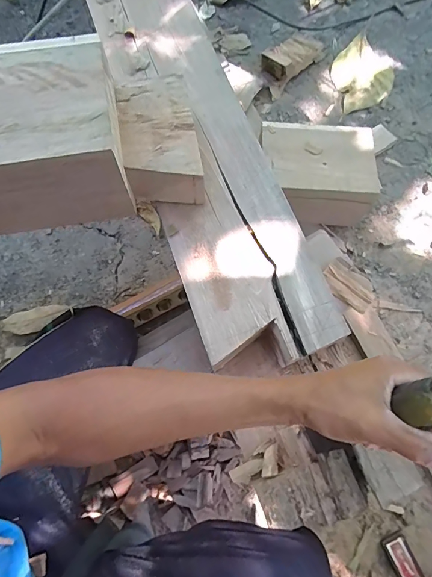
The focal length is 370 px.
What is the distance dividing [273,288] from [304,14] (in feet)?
3.570

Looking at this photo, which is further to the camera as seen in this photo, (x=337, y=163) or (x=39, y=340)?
(x=337, y=163)

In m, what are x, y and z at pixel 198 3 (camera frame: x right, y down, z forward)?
(-0.052, -0.867, 1.117)

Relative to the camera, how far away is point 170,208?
1.666 feet

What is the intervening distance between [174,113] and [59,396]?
14.64 inches

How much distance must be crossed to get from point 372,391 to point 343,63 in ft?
3.580

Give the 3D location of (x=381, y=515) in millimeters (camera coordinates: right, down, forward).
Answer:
(302, 415, 671)

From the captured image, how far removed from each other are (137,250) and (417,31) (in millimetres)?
1078

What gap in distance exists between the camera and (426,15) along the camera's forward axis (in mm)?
1121

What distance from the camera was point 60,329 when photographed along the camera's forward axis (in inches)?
21.60

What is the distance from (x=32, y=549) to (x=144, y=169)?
0.471 metres

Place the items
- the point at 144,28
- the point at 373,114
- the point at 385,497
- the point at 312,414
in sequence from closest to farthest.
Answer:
the point at 312,414 → the point at 385,497 → the point at 144,28 → the point at 373,114

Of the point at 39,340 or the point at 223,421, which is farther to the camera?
the point at 39,340

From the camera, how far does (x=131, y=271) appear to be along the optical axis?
33.02 inches

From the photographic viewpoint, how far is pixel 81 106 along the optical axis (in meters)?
0.400

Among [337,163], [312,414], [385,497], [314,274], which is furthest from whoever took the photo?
[337,163]

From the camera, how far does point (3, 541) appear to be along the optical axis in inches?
16.00

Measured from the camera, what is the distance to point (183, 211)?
0.510 metres

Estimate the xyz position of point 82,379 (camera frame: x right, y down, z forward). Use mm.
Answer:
(-115, 78, 316)

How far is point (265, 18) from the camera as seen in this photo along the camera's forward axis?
111.9cm

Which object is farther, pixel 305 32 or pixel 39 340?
pixel 305 32

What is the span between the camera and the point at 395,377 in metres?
0.284

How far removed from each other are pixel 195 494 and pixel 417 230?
0.756m
